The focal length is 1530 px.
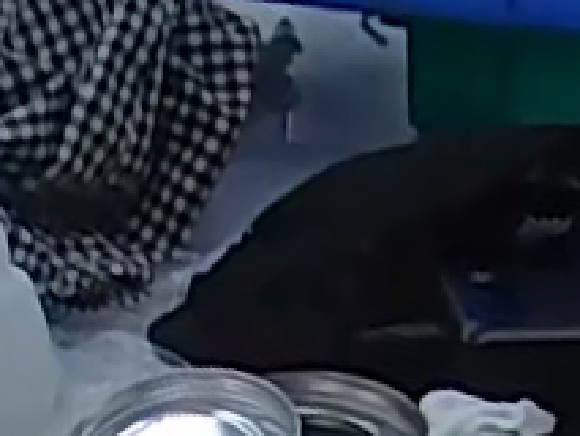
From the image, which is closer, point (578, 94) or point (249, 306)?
point (249, 306)

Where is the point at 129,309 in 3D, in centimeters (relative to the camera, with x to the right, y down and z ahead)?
(-6.4, 3.6, 60.4)

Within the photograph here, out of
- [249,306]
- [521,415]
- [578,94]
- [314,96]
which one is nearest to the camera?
[521,415]

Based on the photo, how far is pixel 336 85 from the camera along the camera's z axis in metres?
1.03

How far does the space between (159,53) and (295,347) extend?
0.16m

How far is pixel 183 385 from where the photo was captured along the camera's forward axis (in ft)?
1.77

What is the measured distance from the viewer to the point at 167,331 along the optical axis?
58.1 cm

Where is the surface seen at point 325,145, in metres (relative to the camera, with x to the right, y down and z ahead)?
(0.025, -0.052, 1.113)

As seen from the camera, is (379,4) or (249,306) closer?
(249,306)

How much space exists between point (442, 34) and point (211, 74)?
118 mm

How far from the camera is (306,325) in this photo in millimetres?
578

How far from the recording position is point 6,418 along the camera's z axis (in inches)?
20.77

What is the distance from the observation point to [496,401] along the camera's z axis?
526 millimetres

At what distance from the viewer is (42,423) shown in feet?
1.74

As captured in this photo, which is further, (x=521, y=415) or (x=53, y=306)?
(x=53, y=306)

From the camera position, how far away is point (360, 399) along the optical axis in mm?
562

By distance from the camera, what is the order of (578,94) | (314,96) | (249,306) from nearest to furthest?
(249,306) < (578,94) < (314,96)

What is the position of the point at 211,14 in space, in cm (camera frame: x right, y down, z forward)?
(-3.6, -9.2, 69.5)

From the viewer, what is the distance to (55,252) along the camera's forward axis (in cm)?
62.4

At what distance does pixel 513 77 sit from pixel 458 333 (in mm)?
239

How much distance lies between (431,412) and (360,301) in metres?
0.06

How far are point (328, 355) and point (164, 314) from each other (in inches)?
2.87

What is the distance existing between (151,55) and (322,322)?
0.15m
